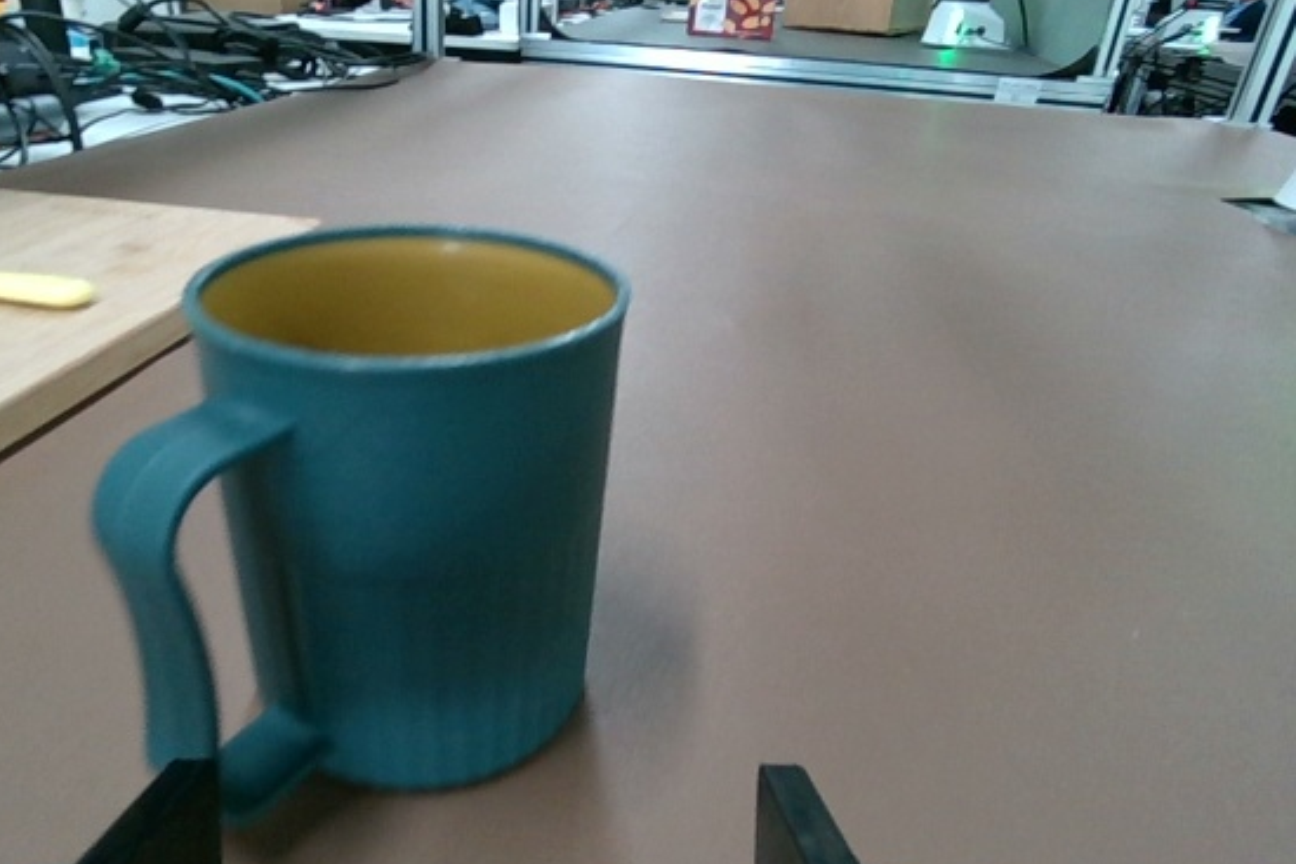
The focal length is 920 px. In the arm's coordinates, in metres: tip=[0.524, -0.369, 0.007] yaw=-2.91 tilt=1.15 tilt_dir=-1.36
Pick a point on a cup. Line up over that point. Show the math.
Cup: at (397, 424)
Where the gripper would land: (492, 842)
Offset right in the picture ≈ -0.016 m
Offset up in the picture ≈ 0.014 m
Picture right, in the arm's axes = (cos(yaw), sin(yaw)) = (cos(-2.91), sin(-2.91)) = (-0.973, -0.230)
Picture up, in the arm's axes = (-sin(yaw), cos(yaw)) = (0.230, -0.973)
Move = offset right × picture right + offset up × picture up = -0.016 × (-0.973, -0.230) + 0.014 × (0.230, -0.973) = (0.019, -0.010) m
Goal = tip + move = (0.524, -0.369) + (0.019, -0.010) = (0.543, -0.379) m
Distance to move = √(0.019² + (-0.010)²) = 0.021 m
Already lined up (within 0.02 m)? 0.021 ≥ 0.02, so no
